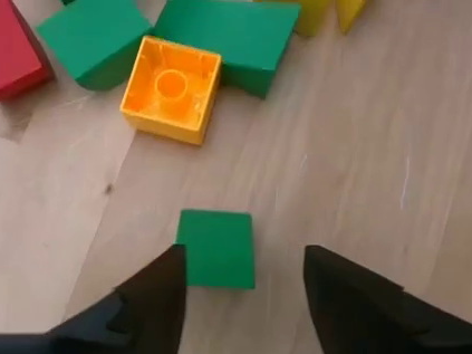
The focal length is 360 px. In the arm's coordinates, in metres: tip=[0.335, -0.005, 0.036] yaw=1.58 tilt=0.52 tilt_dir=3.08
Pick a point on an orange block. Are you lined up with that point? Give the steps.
Orange block: at (173, 89)
Where the gripper would land: (238, 267)
Error right in the image ≈ -0.024 m
Error up in the image ≈ 0.070 m
Image right, in the arm's axes = (cos(yaw), sin(yaw)) = (cos(1.58), sin(1.58)) = (-0.009, 1.000)
Image up, in the arm's axes = (-sin(yaw), cos(yaw)) = (-1.000, -0.009)
Move = error right × image right + error up × image up = -0.024 × (-0.009, 1.000) + 0.070 × (-1.000, -0.009) = (-0.070, -0.025) m
Target = tip + move = (0.335, -0.005) + (-0.070, -0.025) = (0.265, -0.030) m
Distance to move = √((-0.070)² + (-0.025)²) = 0.074 m
Lined up (within 0.02 m)? 0.074 ≥ 0.02, so no
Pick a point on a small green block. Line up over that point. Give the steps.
Small green block: at (217, 248)
Where the gripper would land: (238, 267)
Error right in the image ≈ -0.008 m
Error up in the image ≈ 0.007 m
Image right, in the arm's axes = (cos(yaw), sin(yaw)) = (cos(1.58), sin(1.58)) = (-0.009, 1.000)
Image up, in the arm's axes = (-sin(yaw), cos(yaw)) = (-1.000, -0.009)
Move = error right × image right + error up × image up = -0.008 × (-0.009, 1.000) + 0.007 × (-1.000, -0.009) = (-0.007, -0.008) m
Target = tip + move = (0.335, -0.005) + (-0.007, -0.008) = (0.328, -0.013) m
Distance to move = √((-0.007)² + (-0.008)²) = 0.011 m
Already lined up (within 0.02 m)? 0.011 < 0.02, so yes
